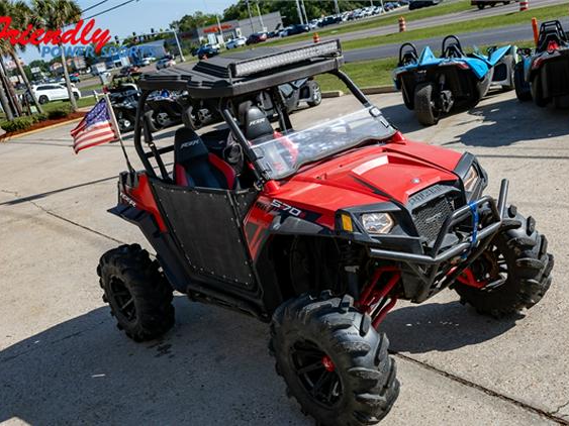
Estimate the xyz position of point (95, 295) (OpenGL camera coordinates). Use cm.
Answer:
(-205, -90, -741)

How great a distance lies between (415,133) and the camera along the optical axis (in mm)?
11650

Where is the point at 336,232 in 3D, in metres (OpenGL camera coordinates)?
(0.29, -0.11, -3.82)

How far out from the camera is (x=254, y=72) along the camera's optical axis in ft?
14.7

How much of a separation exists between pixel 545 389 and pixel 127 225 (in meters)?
7.19

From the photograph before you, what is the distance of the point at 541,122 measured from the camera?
1023 centimetres

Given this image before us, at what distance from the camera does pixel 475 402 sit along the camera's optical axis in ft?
13.2

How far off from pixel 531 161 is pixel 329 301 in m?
5.72

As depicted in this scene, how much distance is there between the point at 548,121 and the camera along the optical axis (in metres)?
10.2

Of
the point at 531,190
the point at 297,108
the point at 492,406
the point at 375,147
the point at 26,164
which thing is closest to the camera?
the point at 492,406

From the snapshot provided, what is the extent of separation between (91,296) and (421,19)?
43.8 metres

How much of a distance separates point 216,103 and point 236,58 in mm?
463

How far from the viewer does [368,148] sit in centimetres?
479

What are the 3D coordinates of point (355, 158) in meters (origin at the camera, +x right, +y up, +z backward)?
(0.49, 0.37, -4.63)

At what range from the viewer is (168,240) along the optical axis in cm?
564

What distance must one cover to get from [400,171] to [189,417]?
217 cm

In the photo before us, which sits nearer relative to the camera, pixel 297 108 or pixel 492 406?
pixel 492 406

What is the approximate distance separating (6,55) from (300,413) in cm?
3968

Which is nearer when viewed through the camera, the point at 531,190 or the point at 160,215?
the point at 160,215

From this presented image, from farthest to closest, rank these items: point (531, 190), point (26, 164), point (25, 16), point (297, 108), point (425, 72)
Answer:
point (25, 16), point (26, 164), point (425, 72), point (531, 190), point (297, 108)

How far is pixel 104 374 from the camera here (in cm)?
552

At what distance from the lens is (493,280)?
4812 millimetres

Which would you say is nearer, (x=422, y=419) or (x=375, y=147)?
(x=422, y=419)
